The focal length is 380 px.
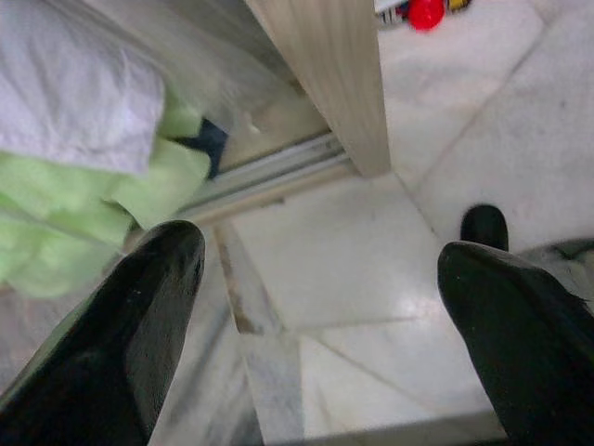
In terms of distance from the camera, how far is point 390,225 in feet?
2.19

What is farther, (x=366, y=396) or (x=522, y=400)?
(x=366, y=396)

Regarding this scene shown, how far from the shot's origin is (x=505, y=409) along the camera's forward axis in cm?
7.6

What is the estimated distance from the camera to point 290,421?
709mm

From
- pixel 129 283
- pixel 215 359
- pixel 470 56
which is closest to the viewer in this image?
pixel 129 283

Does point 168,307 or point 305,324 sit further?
point 305,324

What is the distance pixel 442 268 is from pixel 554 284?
1.29 inches

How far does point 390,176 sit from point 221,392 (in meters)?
0.53

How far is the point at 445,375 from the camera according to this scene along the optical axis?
2.061 feet

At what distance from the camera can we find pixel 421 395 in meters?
0.64

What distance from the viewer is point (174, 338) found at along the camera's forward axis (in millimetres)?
82

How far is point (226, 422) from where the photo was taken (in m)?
0.74

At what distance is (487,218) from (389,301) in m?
0.21

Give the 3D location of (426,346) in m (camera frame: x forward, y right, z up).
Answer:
(0.635, 0.214, -0.207)

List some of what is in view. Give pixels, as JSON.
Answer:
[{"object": "wooden panel", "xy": [334, 75]}]

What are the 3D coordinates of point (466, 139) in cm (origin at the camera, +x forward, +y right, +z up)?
(63.6, 28.2, 14.1)

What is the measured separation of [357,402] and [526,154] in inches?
20.07

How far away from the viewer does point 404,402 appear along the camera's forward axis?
2.129ft
